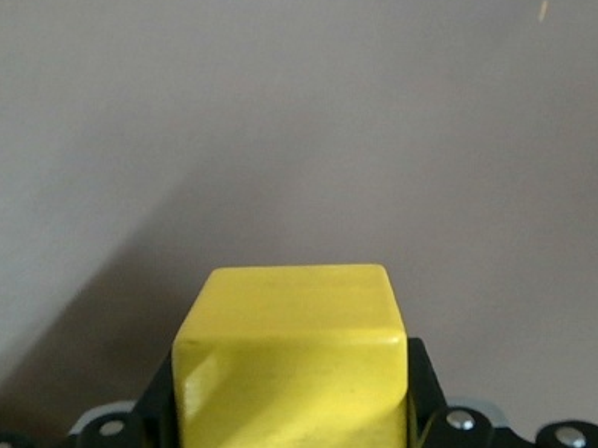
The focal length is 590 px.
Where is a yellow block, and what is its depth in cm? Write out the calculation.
Pixel: (291, 363)
Edge pixels: (176, 390), (406, 390)
Span in the image = 406 - 176 = 230 px
Actual span ≈ 5.1 cm
Distance from the camera = focal length × actual span / span in the image = 590 × 5.1 / 230 = 13.1 cm
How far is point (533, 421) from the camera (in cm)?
44.2
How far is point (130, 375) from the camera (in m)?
0.38
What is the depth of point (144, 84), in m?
0.35
